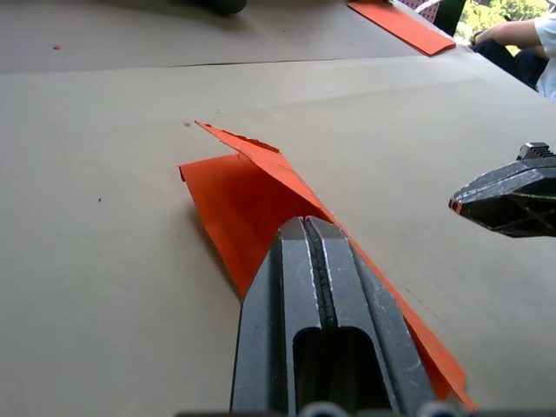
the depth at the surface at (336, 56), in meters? Approximately 0.374 m.
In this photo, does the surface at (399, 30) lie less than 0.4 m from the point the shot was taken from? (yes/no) No.
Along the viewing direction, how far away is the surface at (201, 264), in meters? Approximately 0.143 m.
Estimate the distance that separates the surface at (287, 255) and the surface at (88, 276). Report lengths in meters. Approximately 0.094 m.
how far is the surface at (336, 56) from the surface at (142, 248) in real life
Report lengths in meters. Approximately 0.320 m.
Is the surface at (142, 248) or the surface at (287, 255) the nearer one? The surface at (287, 255).
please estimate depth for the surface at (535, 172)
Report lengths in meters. Approximately 0.138 m.
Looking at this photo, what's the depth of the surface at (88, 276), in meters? Approximately 0.127 m.
